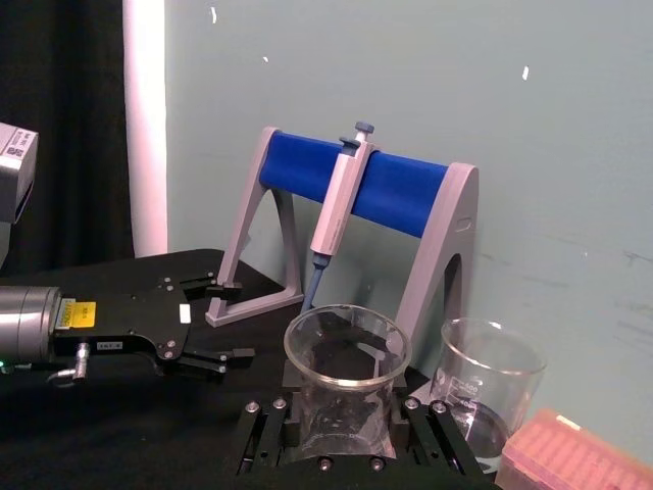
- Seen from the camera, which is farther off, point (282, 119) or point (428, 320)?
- Point (282, 119)
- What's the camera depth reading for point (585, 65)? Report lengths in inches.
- 13.5 in
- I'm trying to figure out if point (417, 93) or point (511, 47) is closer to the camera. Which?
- Point (511, 47)
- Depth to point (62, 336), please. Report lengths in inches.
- 11.4 in
